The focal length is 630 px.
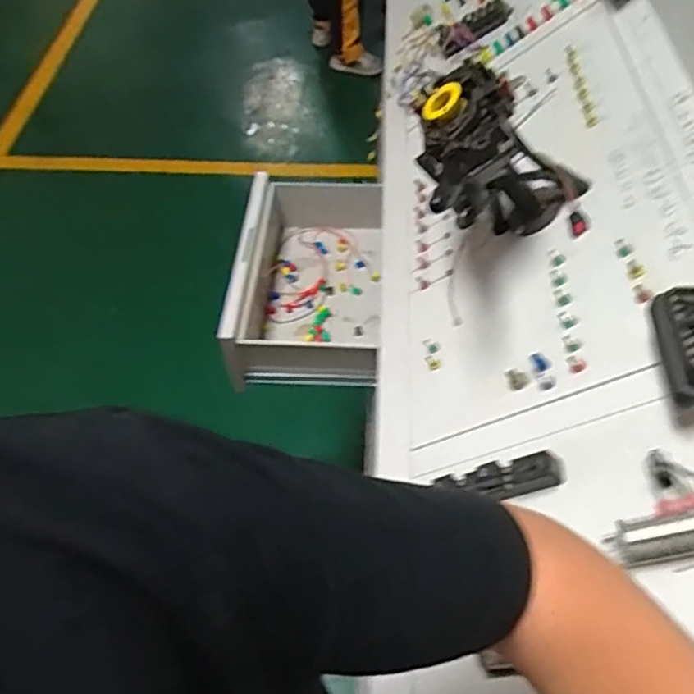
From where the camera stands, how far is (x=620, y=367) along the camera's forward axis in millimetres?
619

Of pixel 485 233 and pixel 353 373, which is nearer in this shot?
pixel 485 233

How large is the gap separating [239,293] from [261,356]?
121mm

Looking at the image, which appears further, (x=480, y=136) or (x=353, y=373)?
(x=353, y=373)

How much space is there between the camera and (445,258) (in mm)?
895

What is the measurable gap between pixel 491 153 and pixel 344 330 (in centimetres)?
52.5

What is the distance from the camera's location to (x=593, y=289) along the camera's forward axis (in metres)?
0.684

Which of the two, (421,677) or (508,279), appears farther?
(508,279)

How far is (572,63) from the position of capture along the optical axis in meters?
0.897

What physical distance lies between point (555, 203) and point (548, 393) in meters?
0.264

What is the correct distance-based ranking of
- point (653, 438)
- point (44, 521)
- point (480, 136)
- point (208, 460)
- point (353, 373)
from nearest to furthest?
point (44, 521)
point (208, 460)
point (653, 438)
point (480, 136)
point (353, 373)

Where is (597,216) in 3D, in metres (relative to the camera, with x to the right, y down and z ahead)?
(0.294, -0.153, 0.735)

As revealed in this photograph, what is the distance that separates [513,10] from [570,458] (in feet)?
2.844

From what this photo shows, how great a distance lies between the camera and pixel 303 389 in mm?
1046

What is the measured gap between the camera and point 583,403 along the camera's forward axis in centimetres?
63.4

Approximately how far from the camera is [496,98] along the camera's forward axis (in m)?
0.663

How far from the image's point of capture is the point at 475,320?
0.796 metres

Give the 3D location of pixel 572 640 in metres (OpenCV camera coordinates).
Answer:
(0.117, 0.152, 0.325)

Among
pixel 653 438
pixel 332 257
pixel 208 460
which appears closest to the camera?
pixel 208 460

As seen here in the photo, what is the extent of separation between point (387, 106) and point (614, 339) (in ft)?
2.667

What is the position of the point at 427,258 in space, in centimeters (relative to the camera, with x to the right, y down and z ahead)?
(11.9, -13.0, 92.4)

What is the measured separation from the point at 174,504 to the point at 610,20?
92.8 cm

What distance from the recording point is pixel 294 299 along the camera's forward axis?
117.5 centimetres
